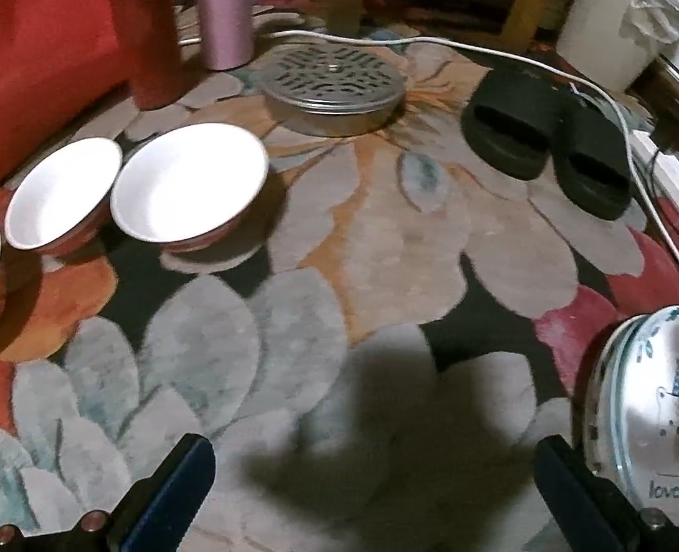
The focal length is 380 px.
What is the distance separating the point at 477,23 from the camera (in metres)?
0.54

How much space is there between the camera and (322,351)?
23.6cm

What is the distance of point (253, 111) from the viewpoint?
1.154ft

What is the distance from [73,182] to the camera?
265mm

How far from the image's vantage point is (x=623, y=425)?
17.2 centimetres

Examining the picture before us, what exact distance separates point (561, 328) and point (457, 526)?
168 millimetres

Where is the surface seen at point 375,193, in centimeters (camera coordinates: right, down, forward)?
(2.8, -6.7, 30.5)

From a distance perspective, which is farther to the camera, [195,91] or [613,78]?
[613,78]

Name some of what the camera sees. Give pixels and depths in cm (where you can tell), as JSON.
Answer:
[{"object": "white bin", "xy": [622, 19]}, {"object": "red tumbler", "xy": [142, 14]}, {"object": "round perforated metal tin", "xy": [332, 81], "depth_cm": 32.7}]

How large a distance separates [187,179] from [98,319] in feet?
0.40

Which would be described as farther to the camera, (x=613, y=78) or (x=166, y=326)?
(x=613, y=78)

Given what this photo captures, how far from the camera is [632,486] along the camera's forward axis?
5.86 inches

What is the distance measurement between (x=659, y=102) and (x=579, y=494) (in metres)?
0.81

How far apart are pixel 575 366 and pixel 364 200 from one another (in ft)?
0.69

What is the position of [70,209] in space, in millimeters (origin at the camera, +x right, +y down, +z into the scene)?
(-229, -65, 265)

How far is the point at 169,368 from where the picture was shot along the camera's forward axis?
22.3 centimetres

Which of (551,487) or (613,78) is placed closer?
(551,487)

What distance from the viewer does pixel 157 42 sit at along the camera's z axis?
293 mm
